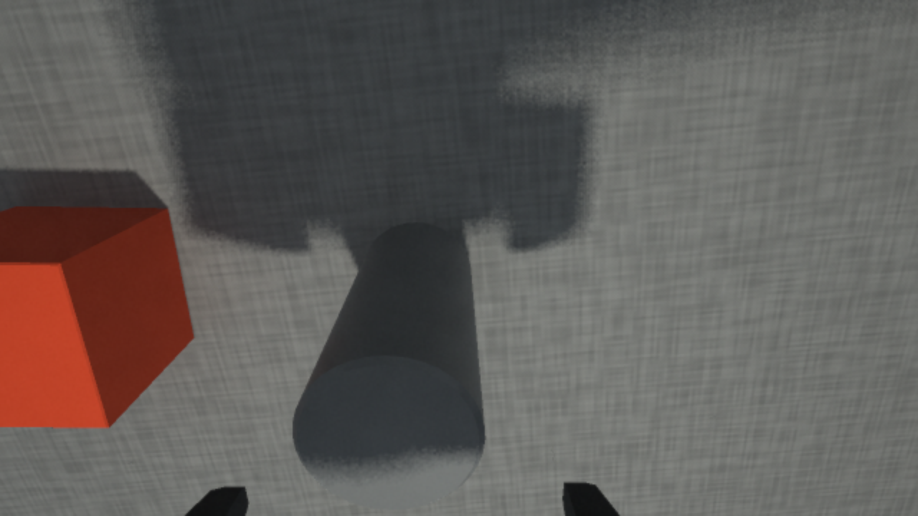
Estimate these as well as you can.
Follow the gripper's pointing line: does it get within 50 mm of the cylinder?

Yep

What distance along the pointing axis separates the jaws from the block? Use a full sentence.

Depth-wise, along the approach, the block lies in front of the fingers by 43 mm.

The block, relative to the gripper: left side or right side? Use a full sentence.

With the gripper as reference, the block sits to the left.

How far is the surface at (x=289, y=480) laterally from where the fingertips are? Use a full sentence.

For the fingers to line up with the surface at (x=289, y=480), the hand should shift 61 mm left.

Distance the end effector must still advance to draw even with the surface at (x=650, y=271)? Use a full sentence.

For the fingertips to be even with the surface at (x=650, y=271), the arm must advance 89 mm.

